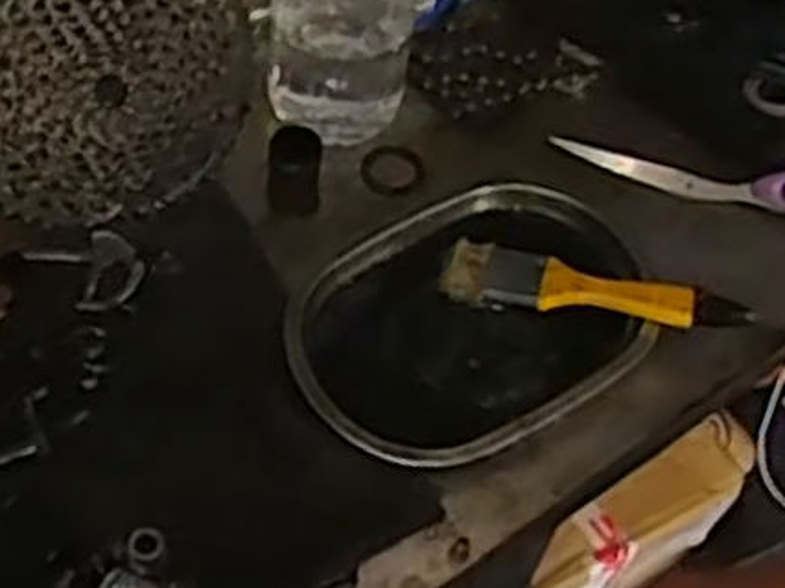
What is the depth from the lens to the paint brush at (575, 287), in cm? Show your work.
Edges: (446, 261), (752, 322)
Real span across the view ≈ 18.3 cm
Span in the image = √((752 − 446)² + (322 − 261)²) = 312 px
Focal length ≈ 1230 px
Distance from the camera = focal length × real span / span in the image = 1230 × 18.3 / 312 = 72.1 cm
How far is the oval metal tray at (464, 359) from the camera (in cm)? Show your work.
Edges: (314, 412), (622, 242)
Real span across the view ≈ 20.5 cm
Span in the image = √((622 − 314)² + (412 − 242)²) = 352 px
Distance from the camera = focal length × real span / span in the image = 1230 × 20.5 / 352 = 71.6 cm
